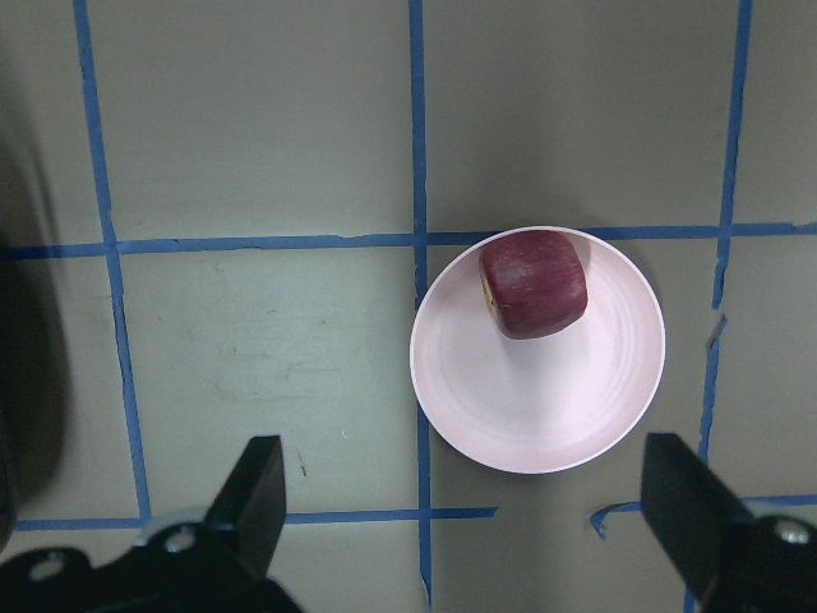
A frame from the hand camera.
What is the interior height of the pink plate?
2.2 centimeters
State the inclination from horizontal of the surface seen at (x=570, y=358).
1 degree
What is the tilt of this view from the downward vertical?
12 degrees
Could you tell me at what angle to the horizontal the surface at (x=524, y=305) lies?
9 degrees
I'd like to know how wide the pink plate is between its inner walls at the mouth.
18.8 centimeters
